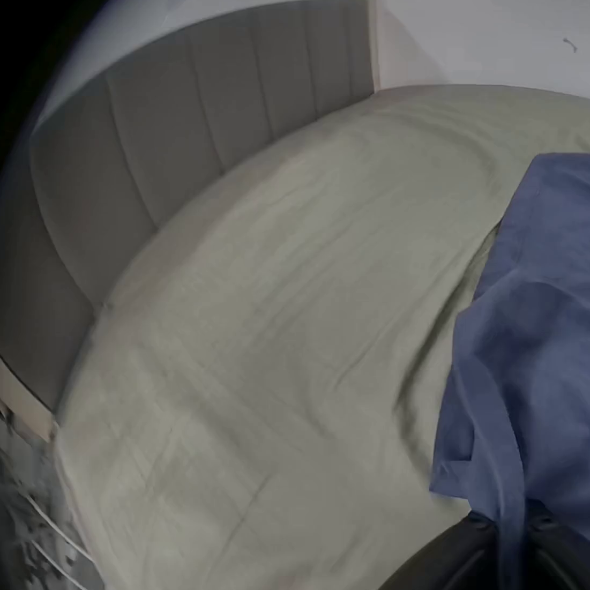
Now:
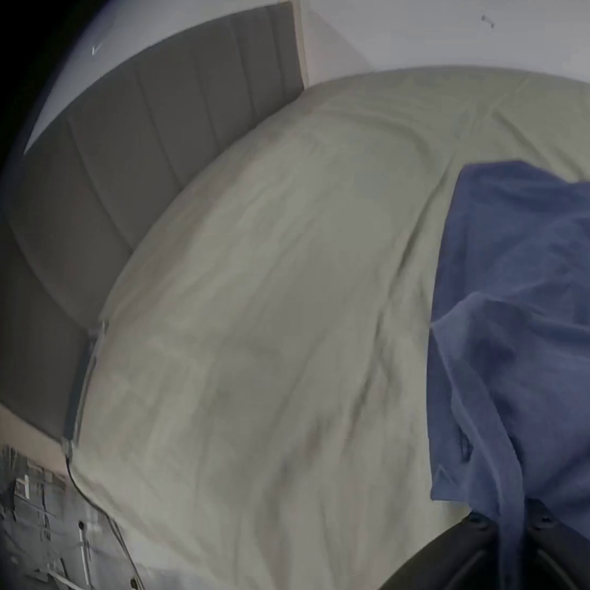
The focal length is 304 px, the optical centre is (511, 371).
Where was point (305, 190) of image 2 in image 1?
[334, 197]
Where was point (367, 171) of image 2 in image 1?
[414, 183]
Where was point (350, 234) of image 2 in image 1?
[370, 267]
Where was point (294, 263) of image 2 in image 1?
[291, 297]
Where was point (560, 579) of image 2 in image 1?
on the gripper
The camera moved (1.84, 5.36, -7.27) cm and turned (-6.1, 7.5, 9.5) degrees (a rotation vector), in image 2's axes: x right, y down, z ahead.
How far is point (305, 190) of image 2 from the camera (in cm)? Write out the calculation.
In image 1: (334, 197)
Lens distortion: too large to triangulate
Estimated depth ≈ 24.9 cm
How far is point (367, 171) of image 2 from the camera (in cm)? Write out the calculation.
In image 1: (414, 183)
Lens distortion: too large to triangulate
Estimated depth ≈ 27.0 cm
